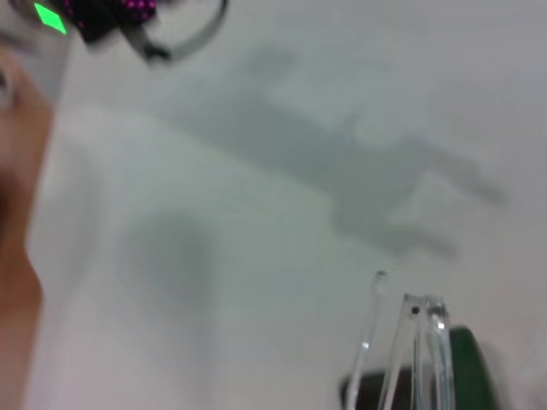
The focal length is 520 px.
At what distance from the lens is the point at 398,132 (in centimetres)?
40.9

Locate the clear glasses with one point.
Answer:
(421, 348)

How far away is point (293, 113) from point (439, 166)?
0.13 m

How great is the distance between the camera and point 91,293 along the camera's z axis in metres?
0.36

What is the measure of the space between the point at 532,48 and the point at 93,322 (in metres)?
0.41

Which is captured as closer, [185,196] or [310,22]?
[185,196]

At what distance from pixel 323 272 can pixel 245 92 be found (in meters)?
0.19

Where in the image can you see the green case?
[473, 366]

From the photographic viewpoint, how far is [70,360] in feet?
1.10

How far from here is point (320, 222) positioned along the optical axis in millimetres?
371

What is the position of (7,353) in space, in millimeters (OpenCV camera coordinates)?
(-178, 96, 342)

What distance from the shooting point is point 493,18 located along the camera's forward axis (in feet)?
1.52

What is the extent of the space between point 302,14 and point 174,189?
0.23m

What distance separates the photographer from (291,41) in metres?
0.49

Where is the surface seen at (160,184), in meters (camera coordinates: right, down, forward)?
(-0.094, -0.017, 0.408)

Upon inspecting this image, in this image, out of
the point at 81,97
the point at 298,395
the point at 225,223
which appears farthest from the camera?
the point at 81,97

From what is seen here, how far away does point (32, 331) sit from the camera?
1.148ft

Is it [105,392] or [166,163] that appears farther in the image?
[166,163]

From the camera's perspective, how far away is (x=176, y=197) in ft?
1.31
